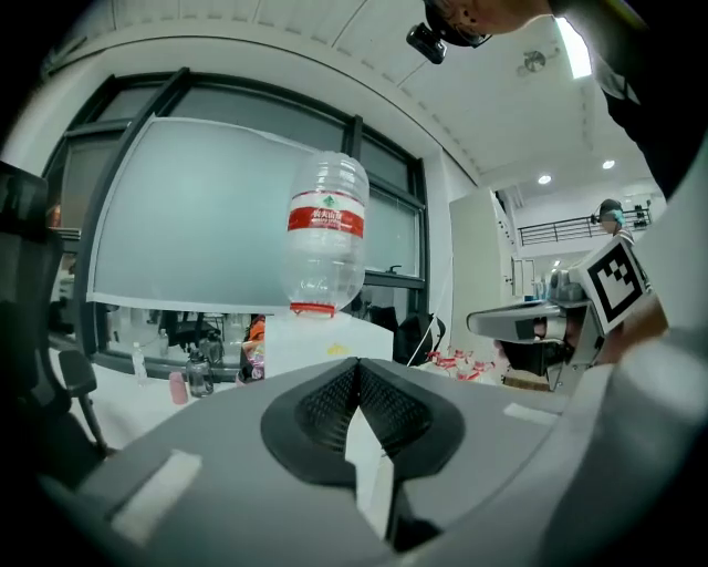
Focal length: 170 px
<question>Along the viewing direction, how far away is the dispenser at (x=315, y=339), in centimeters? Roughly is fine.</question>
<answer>About 30 centimeters.</answer>
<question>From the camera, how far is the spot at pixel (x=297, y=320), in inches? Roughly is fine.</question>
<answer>About 13 inches.</answer>
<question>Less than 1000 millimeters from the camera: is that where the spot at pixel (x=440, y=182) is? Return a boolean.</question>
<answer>False</answer>
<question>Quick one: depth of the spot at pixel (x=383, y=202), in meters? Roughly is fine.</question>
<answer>About 1.40 meters.</answer>
